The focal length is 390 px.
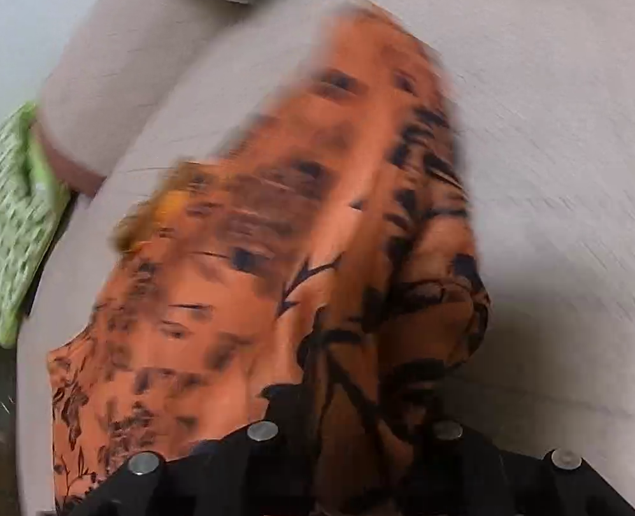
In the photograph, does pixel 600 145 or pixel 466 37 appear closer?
pixel 600 145

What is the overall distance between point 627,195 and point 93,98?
0.71 m

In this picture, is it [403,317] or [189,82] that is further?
[189,82]

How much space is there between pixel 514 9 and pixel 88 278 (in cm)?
53.7

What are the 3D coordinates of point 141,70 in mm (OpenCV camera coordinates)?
(-289, -296, 529)

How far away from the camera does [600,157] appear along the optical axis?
119mm

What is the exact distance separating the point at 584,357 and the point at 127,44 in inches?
26.39

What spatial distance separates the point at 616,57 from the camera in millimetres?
121

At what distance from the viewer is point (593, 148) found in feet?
0.40

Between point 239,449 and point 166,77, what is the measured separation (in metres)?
0.61

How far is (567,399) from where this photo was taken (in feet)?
0.34

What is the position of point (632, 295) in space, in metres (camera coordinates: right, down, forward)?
(0.103, 0.014, 0.098)

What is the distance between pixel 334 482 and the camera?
73 millimetres

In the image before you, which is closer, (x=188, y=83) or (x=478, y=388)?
(x=478, y=388)

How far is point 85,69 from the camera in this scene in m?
0.52

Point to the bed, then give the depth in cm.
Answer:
(628, 185), 10.8 cm

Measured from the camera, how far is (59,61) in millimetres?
523

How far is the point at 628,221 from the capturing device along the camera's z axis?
105 millimetres
